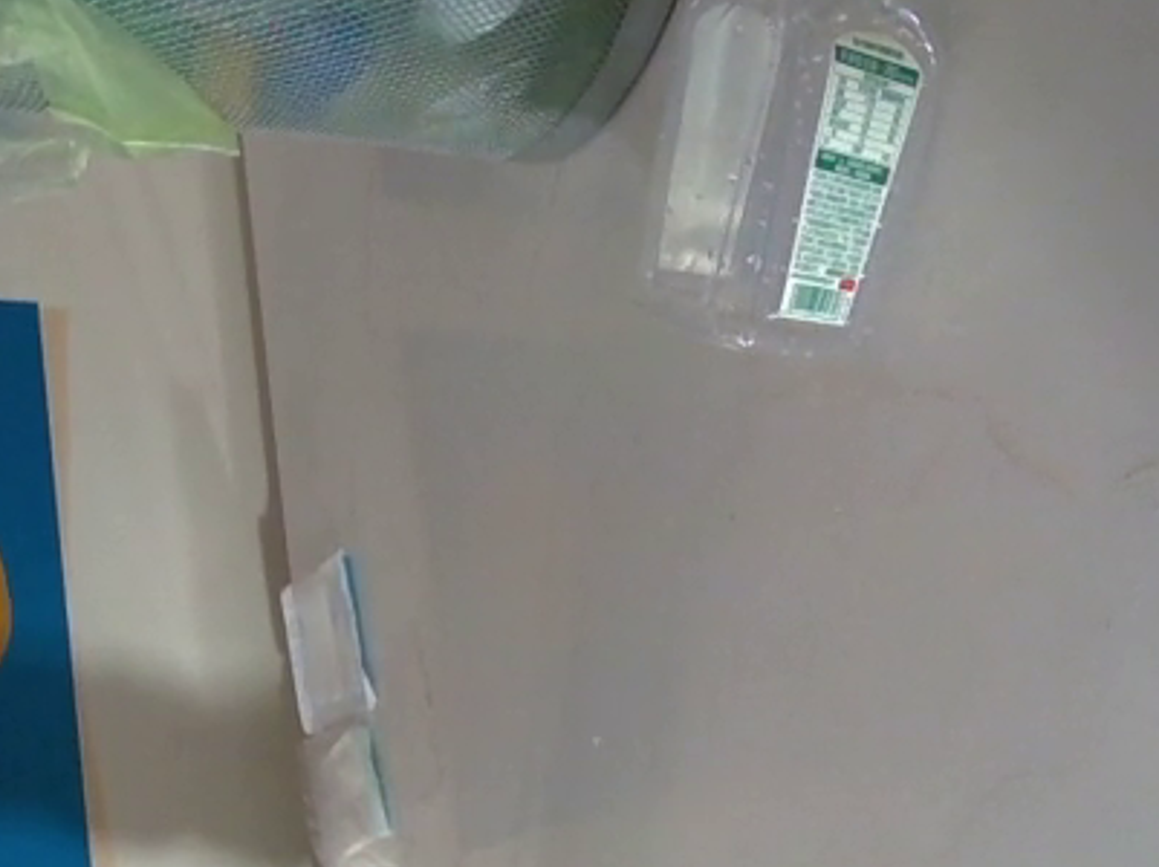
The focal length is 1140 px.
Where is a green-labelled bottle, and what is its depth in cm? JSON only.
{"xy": [804, 148], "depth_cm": 29.7}
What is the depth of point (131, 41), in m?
0.32
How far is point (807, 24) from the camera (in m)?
0.29
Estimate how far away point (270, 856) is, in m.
0.79
